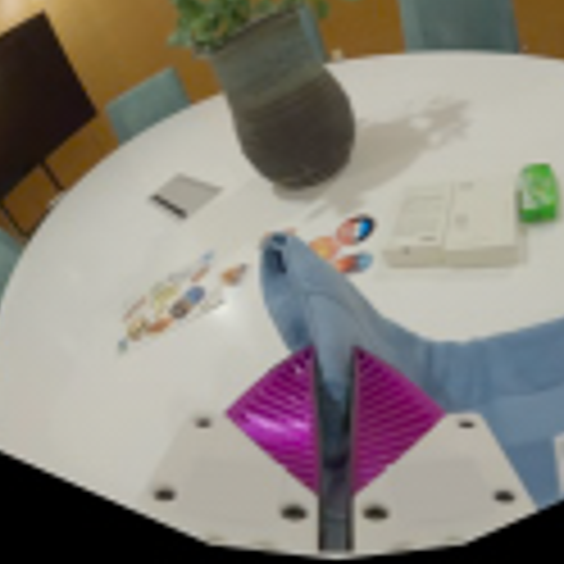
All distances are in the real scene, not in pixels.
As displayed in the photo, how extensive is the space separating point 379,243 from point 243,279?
0.662 feet

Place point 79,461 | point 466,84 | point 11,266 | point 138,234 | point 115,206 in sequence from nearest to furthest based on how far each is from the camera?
point 79,461 → point 466,84 → point 138,234 → point 115,206 → point 11,266

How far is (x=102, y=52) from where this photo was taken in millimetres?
2984

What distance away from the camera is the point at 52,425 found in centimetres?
53.6

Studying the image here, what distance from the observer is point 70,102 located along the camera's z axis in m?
2.616

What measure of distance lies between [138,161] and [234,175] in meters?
0.816

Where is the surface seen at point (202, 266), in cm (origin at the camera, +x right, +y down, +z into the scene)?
(-13.2, -2.3, 65.4)

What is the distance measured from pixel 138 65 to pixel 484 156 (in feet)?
11.800

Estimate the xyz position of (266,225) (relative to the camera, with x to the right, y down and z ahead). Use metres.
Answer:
(-0.027, -0.092, 0.649)

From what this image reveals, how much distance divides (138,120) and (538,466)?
2.269 metres

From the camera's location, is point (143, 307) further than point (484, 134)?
Yes

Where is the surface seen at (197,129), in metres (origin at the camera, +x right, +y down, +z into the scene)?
(-0.324, -0.546, 1.376)

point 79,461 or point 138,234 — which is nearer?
point 79,461

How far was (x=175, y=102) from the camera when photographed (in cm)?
193.7

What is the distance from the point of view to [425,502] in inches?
2.87

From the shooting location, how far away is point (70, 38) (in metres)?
2.818

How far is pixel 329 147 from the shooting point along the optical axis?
59.7 centimetres

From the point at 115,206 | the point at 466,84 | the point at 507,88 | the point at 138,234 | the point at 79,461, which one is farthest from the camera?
the point at 115,206

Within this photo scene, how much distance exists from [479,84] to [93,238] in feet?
3.485

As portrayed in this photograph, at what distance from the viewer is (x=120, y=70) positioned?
10.275ft

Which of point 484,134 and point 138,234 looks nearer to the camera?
point 484,134

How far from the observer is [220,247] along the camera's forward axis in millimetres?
669

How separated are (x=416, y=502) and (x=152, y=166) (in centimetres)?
139.1
